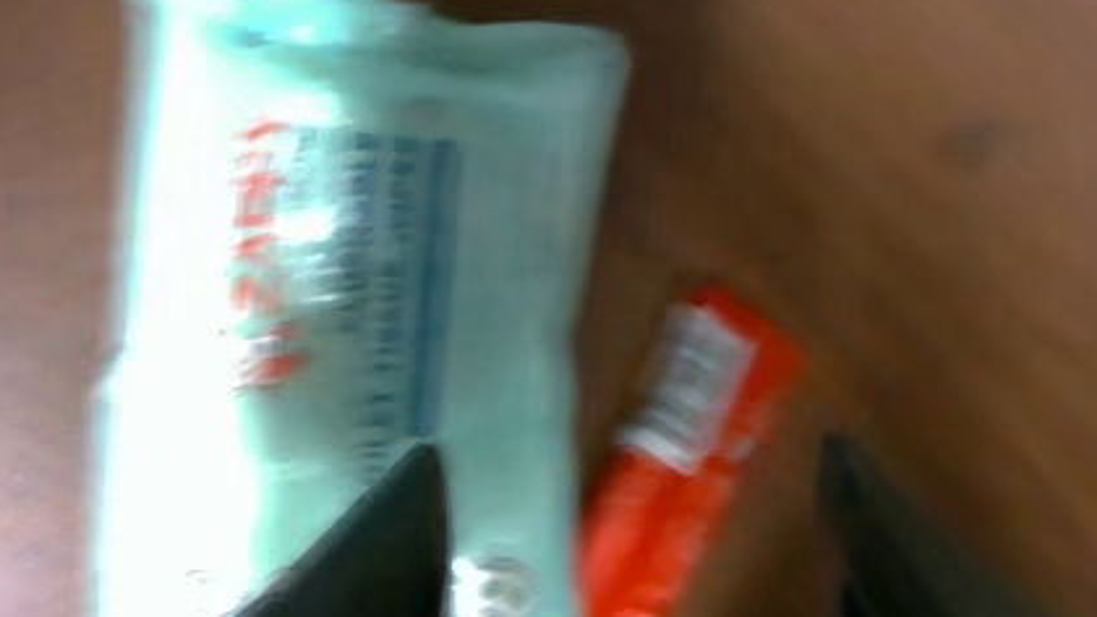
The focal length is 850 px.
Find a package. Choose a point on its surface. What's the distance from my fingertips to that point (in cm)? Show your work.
Where the fingertips would meet: pixel (614, 512), depth ~ 9.5 cm
Package: pixel (372, 139), depth ~ 14.1 cm
Forward = object depth - fingertip depth = 14.1 - 9.5 = 4.6 cm
Right of the fingertips ~ -4.0 cm
Down from the fingertips ~ -4.5 cm
Distance = sqrt(forward**2 + right**2 + down**2) = sqrt(4.6**2 + (-4.0)**2 + (-4.5)**2) = 7.6 cm
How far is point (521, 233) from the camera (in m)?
0.158
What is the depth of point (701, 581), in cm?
20.1
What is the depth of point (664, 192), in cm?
20.3
